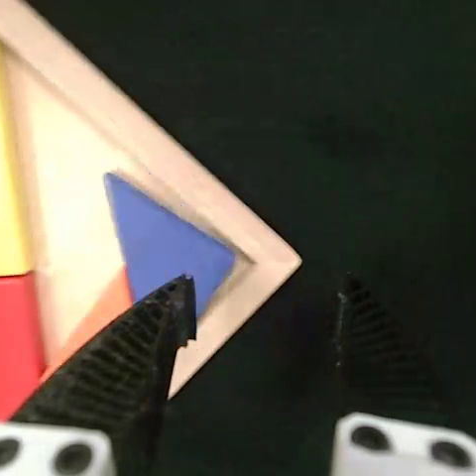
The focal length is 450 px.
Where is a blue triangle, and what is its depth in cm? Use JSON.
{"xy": [164, 243], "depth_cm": 14.4}
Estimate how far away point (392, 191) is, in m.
0.150
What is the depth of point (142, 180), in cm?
14.3
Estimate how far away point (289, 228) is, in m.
0.150
